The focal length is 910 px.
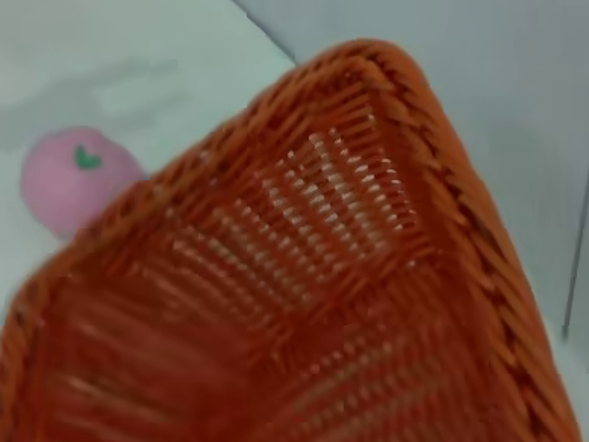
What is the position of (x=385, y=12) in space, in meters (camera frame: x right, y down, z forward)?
(0.051, -0.117, 0.509)

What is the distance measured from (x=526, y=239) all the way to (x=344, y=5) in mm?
185

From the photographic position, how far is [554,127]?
40.7 cm

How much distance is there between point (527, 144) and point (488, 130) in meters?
0.03

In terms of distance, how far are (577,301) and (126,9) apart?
45.7cm

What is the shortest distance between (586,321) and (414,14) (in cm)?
18.2

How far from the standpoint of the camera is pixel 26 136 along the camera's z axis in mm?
640

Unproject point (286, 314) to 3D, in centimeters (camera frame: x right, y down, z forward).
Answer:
(-0.4, 4.8, 47.0)

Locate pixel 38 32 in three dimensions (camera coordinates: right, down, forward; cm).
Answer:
(-20.2, -15.0, 74.4)

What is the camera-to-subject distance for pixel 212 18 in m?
0.71

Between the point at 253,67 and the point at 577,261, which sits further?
the point at 253,67

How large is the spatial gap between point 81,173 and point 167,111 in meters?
0.11

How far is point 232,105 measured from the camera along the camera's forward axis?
63.4 centimetres

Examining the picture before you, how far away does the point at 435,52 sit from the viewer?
47.6 centimetres

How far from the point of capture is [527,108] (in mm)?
419

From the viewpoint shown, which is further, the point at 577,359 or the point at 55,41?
the point at 55,41

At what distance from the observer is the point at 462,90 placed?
1.527 feet

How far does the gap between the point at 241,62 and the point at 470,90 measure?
0.809 ft

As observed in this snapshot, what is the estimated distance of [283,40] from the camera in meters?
0.66

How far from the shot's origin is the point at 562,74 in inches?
15.15
